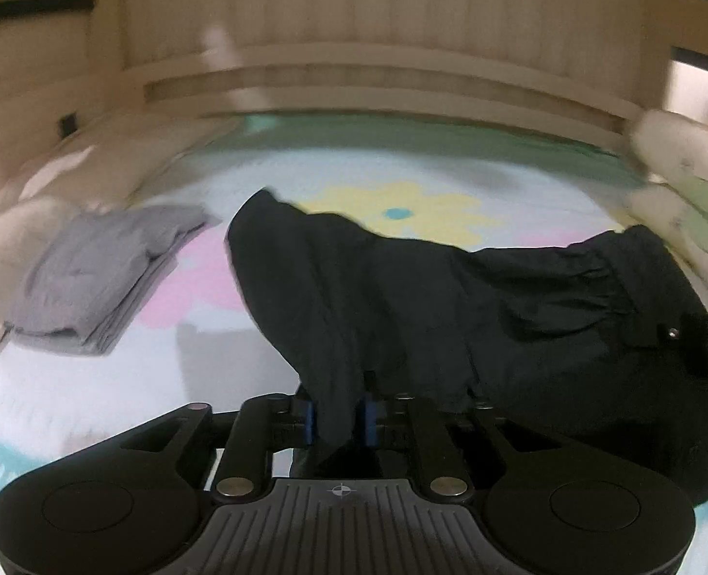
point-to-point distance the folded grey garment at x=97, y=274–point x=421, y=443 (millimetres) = 445
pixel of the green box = no green box in this image
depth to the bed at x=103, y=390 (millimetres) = 277
